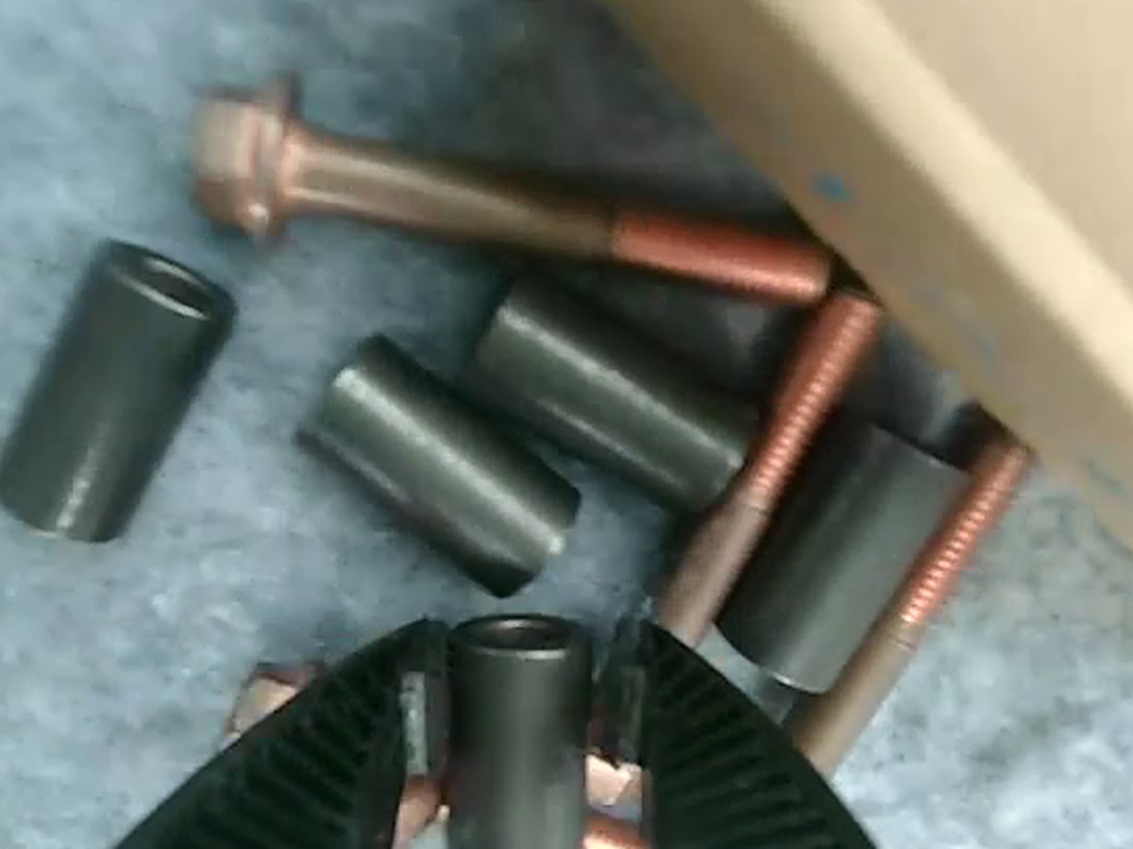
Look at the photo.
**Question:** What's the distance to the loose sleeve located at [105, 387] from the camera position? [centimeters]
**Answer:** 11.0 cm

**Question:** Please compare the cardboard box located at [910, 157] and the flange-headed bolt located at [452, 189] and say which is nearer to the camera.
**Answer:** the cardboard box

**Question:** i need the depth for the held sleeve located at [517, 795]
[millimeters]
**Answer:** 112 mm

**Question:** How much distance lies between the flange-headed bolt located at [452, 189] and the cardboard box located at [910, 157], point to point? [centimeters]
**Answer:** 5.4 cm

